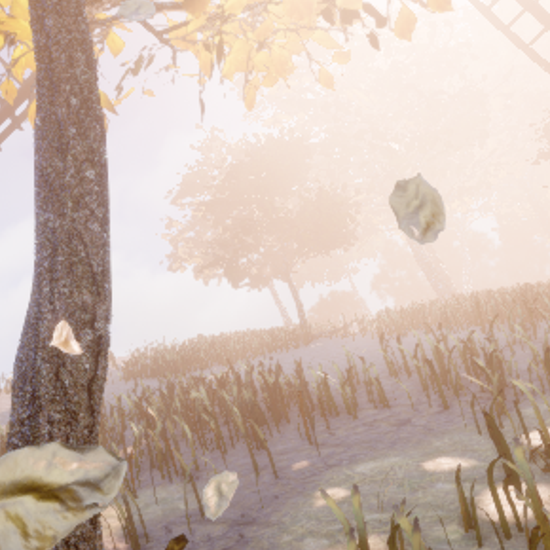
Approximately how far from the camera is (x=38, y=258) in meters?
3.10

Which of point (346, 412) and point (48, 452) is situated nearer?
point (48, 452)

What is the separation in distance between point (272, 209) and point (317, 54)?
1302 cm

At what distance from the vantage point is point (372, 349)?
2174 centimetres

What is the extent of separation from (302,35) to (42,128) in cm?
512

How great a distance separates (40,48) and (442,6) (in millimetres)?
4993

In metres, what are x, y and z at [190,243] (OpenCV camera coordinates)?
(-7.12, -2.64, 49.12)

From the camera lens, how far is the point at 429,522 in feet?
23.1

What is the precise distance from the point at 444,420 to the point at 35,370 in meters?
8.90

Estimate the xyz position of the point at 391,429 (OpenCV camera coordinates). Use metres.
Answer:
(1.83, 2.54, 10.84)

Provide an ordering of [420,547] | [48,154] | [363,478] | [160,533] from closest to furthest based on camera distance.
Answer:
[48,154], [420,547], [160,533], [363,478]

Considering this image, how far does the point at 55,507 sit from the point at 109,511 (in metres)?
9.43

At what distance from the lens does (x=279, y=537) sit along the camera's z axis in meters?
7.36

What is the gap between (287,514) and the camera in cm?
803

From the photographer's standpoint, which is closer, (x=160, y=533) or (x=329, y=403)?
(x=160, y=533)

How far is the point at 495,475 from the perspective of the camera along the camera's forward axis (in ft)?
26.4

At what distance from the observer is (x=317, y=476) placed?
30.3 feet

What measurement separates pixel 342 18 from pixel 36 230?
15.4 ft

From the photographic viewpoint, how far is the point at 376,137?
130 ft

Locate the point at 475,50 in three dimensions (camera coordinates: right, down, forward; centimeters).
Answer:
(1835, -2151, 6069)

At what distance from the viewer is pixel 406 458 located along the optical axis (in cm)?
929

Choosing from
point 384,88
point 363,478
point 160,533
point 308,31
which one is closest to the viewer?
point 308,31

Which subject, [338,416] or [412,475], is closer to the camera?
[412,475]
